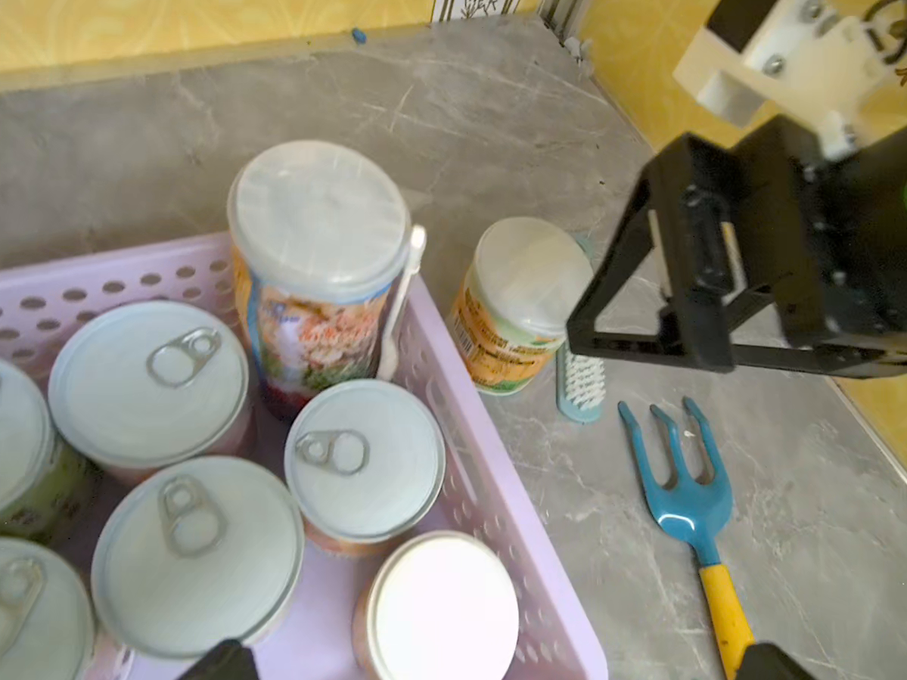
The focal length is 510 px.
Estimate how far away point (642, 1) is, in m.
0.551
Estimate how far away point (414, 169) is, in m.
0.413
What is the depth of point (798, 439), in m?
0.436
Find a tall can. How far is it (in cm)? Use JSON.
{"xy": [313, 274], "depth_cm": 17.9}
